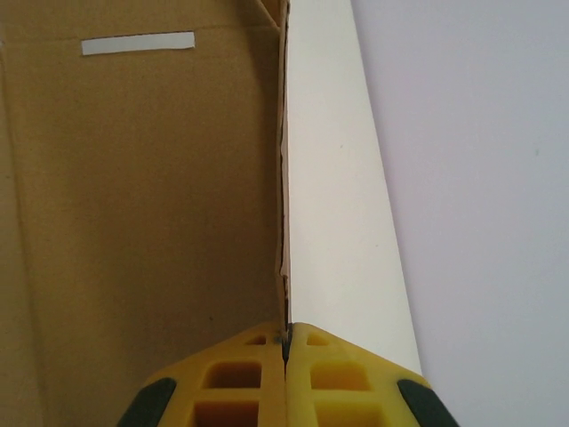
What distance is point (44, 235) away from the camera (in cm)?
13.4

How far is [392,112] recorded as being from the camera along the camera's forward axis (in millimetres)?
452

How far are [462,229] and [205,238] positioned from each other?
0.398 meters

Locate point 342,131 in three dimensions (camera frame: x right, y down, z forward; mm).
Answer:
(64, -92, 392)

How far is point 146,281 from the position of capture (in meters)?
0.141

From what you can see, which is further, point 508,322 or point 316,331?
point 508,322

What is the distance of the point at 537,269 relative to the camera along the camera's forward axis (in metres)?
0.406

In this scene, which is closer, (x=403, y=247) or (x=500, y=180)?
(x=500, y=180)

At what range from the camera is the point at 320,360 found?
7.1cm

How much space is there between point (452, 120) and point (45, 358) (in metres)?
0.438

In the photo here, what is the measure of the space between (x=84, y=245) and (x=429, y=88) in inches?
16.26

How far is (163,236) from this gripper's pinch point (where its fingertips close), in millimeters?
74

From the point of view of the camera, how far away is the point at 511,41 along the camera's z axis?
0.361 meters

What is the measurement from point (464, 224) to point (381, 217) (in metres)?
0.103

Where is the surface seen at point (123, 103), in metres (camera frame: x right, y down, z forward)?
(-0.063, -0.042, 0.134)

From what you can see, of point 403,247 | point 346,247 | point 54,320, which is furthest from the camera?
point 403,247

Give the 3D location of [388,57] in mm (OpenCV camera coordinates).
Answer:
(128, -196, 435)

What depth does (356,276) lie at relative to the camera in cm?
39.3

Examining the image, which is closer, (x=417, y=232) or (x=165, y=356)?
(x=165, y=356)

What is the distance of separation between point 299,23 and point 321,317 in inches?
11.15

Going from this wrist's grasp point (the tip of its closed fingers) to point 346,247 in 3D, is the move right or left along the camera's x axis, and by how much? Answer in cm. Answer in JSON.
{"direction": "right", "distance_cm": 6.4}

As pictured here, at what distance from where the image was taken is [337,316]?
35.4cm

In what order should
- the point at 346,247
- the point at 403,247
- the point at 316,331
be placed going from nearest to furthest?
the point at 316,331
the point at 346,247
the point at 403,247

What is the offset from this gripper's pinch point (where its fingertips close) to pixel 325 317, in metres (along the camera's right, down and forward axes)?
(0.037, 0.065, 0.243)

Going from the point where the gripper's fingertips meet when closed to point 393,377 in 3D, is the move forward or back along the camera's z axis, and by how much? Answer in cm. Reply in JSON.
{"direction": "back", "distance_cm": 2.9}

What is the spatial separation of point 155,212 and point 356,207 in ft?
0.979

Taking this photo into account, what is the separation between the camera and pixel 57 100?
0.436 feet
